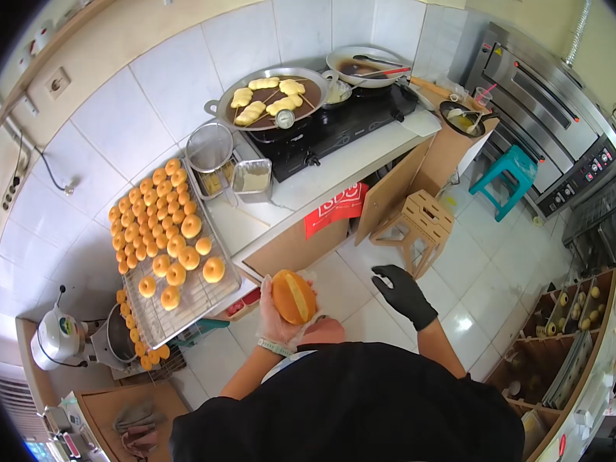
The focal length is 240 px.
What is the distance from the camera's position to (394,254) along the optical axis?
1.388 meters

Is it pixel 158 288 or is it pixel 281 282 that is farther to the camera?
pixel 158 288

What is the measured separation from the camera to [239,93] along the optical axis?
2.224 feet

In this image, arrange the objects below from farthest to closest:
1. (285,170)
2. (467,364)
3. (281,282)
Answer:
(467,364), (285,170), (281,282)

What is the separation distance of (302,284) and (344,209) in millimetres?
482

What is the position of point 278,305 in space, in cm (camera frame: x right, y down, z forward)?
(-6.1, 15.0, 46.0)

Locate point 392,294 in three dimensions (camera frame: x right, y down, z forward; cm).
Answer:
(15.7, 11.9, 41.3)

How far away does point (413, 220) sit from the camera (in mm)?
1029

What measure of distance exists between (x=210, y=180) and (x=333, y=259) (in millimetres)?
789

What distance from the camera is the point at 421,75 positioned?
817mm

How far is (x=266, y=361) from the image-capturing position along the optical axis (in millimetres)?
391

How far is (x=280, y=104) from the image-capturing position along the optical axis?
0.639 metres

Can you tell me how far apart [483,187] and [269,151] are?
1632 mm

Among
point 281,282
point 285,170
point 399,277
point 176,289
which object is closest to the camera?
point 399,277

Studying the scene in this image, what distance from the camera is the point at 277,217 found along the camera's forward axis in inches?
28.20

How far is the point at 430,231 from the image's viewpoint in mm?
1000

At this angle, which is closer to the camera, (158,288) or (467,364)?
(158,288)

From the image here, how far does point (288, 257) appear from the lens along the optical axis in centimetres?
96.0

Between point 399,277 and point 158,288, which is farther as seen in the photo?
point 158,288

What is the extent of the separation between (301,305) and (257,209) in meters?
0.373

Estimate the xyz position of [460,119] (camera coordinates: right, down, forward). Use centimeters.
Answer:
(65.6, -50.2, 80.1)

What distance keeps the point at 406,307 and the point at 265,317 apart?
0.270m

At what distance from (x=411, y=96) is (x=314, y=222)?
650 millimetres
